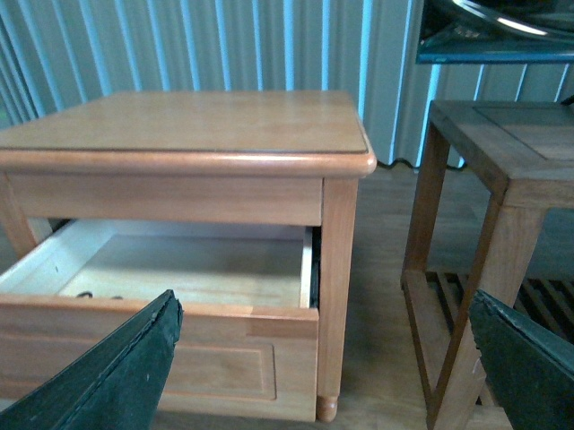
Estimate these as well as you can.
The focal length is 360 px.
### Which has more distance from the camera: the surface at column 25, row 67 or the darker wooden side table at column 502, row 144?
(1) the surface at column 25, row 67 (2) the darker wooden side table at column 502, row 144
(1)

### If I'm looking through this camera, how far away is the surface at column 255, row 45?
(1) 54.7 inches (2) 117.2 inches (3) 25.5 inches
(1)

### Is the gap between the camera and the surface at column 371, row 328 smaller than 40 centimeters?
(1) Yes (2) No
(2)

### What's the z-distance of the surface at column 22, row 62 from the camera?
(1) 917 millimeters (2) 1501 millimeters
(2)

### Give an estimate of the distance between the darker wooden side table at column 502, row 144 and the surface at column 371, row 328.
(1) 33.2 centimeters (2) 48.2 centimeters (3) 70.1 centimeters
(2)

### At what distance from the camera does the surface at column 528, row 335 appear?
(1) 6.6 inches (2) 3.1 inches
(2)

